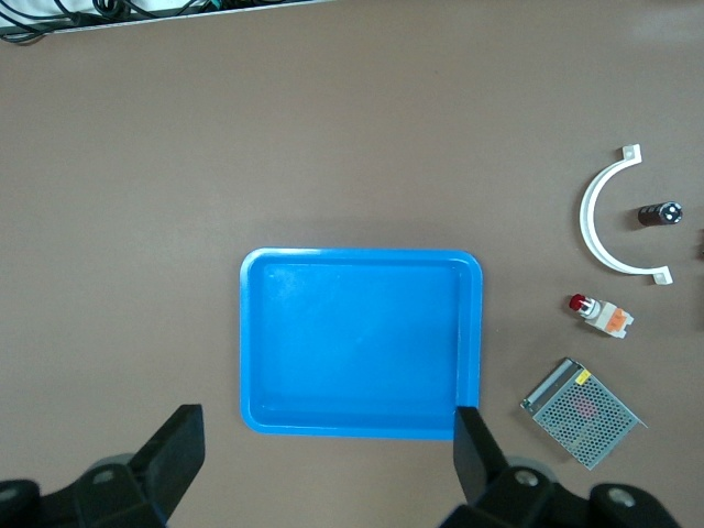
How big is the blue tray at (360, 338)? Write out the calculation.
True span: about 33.1 cm
Opposite edges: (241, 341), (478, 345)
Span in the image = sqrt((478 - 241)^2 + (345 - 341)^2) = 237 px
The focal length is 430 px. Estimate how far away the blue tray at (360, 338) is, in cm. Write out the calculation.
Depth = focal length * true span / span in the image = 430 * 33.1 / 237 = 60.1 cm
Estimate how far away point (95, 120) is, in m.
0.620
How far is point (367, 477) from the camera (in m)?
0.630
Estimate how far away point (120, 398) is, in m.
0.637
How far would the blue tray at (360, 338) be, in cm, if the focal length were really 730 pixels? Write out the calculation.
Depth = focal length * true span / span in the image = 730 * 33.1 / 237 = 102.0 cm
